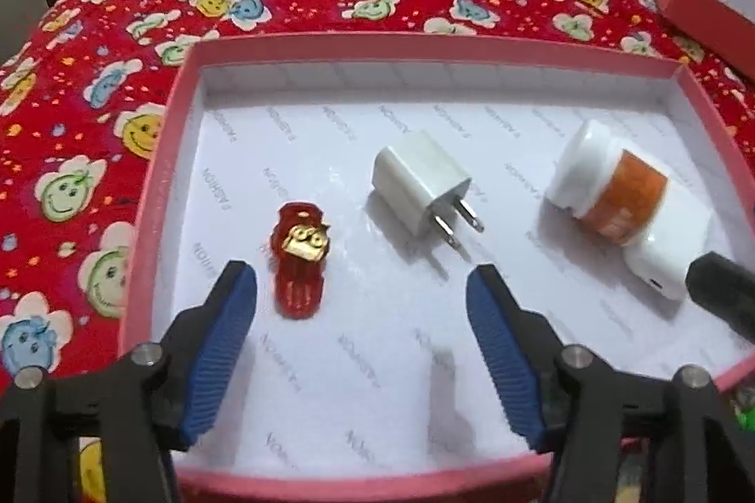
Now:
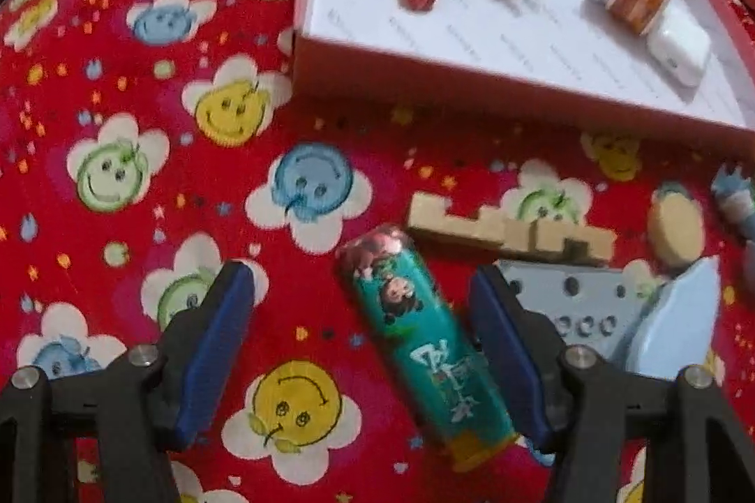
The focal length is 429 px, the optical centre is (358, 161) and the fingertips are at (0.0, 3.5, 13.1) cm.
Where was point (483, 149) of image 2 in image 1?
out of view
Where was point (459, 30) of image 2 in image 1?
[356, 340]
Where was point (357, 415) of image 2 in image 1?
out of view
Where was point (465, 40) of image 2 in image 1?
[363, 357]
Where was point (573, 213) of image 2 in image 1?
out of view
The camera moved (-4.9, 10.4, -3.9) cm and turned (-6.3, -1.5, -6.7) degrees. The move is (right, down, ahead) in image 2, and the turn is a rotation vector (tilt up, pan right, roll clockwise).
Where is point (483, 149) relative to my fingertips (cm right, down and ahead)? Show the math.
In image 1: out of view, so can't triangulate
Depth by eye ≈ 15.6 cm
Right of the camera ≈ 4.7 cm
Down from the camera ≈ -0.4 cm
Offset = (right, down, depth) − fingertips = (4.7, -0.4, 15.6) − (0.0, 3.5, 13.1) = (4.7, -3.9, 2.5) cm
Is that point where the fingertips would close? no
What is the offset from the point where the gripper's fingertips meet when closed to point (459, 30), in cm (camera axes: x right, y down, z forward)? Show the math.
In image 1: (356, 340)
Lens distortion: small
Without the rotation = (356, 340) rotated by (6.3, 1.5, 6.7) degrees = (350, 286)
Disparity in y = 286 − 30 = 256 px
Pixels from centre = 286 − 161 = 125 px
Depth = (focal length × move down − pixels from centre × move ahead) / disparity = (429 × 10.4 − 125 × (-3.9)) / 256 = (4461.6 − (-487.5)) / 256 = 4949.1 / 256 = 19.3 cm
Right of the camera ≈ 4.8 cm
Down from the camera ≈ -6.2 cm
Offset = (right, down, depth) − fingertips = (4.8, -6.2, 19.3) − (0.0, 3.5, 13.1) = (4.8, -9.7, 6.2) cm
Is that point where the fingertips would close? no
